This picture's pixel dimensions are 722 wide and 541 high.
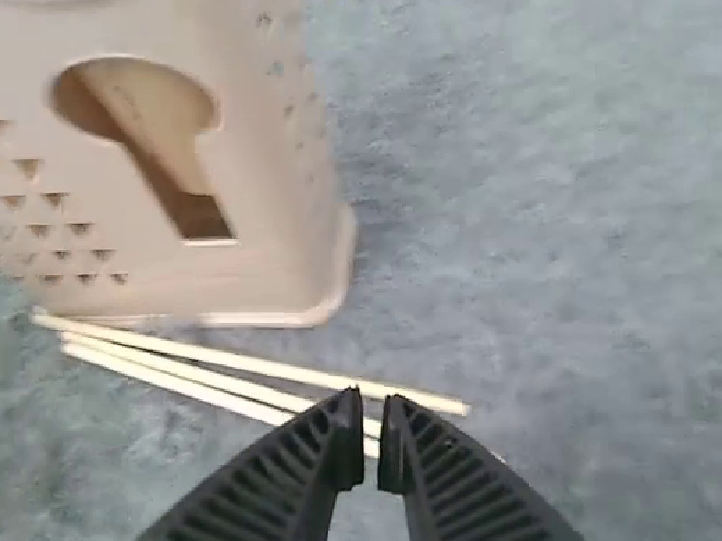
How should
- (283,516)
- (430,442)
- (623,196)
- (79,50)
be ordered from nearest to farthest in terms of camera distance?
(283,516), (430,442), (79,50), (623,196)

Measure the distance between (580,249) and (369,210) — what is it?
3.72 inches

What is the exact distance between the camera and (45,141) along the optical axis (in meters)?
0.20

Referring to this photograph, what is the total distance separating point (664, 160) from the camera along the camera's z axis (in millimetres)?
274

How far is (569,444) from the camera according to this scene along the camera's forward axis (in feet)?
0.69

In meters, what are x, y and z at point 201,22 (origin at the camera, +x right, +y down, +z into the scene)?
(-0.041, -0.063, 0.167)

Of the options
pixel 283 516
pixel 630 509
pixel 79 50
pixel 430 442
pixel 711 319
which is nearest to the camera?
pixel 283 516

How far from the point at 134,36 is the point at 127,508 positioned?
0.518 ft

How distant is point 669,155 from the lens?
0.904ft

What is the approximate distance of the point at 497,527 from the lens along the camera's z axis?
0.291 feet

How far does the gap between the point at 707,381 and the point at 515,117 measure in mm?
155

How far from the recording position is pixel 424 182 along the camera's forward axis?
290 millimetres

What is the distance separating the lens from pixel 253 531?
8.8 cm

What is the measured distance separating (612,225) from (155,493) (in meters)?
0.21

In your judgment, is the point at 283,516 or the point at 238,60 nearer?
the point at 283,516

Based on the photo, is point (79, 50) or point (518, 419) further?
point (518, 419)

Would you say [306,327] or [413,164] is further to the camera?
[413,164]

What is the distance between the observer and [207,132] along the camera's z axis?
19.2 centimetres

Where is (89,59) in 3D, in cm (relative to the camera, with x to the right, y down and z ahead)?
(-7.2, -5.6, 17.5)

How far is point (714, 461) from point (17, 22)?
24.0 cm

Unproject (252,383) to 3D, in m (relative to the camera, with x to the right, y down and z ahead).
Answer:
(-0.042, 0.043, 0.244)

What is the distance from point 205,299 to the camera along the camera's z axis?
10.46 inches

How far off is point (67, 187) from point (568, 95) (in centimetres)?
23.0
